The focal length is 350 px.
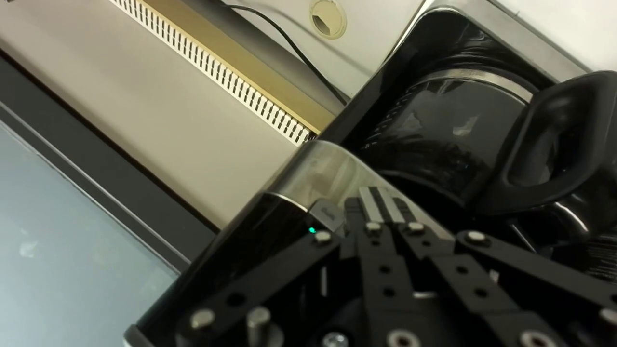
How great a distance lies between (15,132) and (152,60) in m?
0.23

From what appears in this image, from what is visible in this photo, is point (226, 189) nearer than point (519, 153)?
No

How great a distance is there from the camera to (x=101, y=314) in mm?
598

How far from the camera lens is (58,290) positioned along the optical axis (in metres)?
0.59

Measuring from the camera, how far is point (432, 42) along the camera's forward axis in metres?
0.34

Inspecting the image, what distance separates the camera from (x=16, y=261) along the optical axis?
1.929 ft

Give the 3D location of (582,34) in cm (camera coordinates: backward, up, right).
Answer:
(-30.9, 12.3, 23.7)

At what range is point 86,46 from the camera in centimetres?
60.8

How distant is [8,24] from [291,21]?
0.47 m

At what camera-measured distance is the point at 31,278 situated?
58.7 centimetres

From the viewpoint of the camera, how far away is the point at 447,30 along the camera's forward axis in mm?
329

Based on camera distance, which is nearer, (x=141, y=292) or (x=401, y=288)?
(x=401, y=288)

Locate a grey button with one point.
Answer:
(327,215)

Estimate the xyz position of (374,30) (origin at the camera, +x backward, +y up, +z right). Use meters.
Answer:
(-0.540, 0.221, 0.097)

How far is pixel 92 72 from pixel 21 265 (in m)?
0.34

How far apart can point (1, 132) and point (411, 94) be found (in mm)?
668

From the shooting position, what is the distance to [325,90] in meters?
0.65

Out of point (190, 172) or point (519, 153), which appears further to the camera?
point (190, 172)
